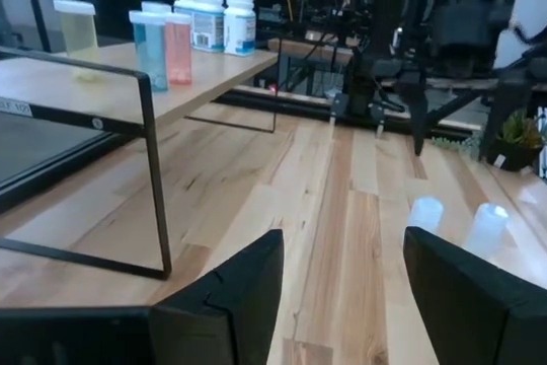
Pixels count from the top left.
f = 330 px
how far left right up down to get on the slim translucent orange bottle at (178, 20)
Give it in mm. Return JSON. Use signs: + is right and down. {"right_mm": -132, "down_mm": -95}
Determine the lateral and vertical displacement of the end effector required to align it with the pale yellow bottle at (77, 34) in the gripper's own frame. Give it in mm. Return JSON. Positive means right and down. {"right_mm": -208, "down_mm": -82}
how far do the fingers have to go forward to get to the slim translucent orange bottle at (178, 20)
Give it in mm. Return JSON. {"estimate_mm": 229}
Compute the depth of the pale yellow bottle at (77, 34) in camera coordinates. Give it in mm. Return JSON. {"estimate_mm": 272}
